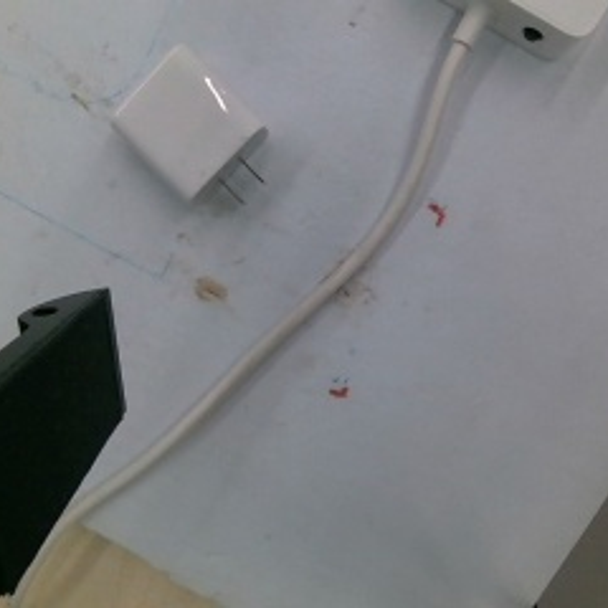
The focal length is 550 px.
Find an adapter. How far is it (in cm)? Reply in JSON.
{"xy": [191, 122], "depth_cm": 22.7}
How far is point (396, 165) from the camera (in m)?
0.253
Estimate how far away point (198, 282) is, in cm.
26.2
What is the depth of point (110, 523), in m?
0.278
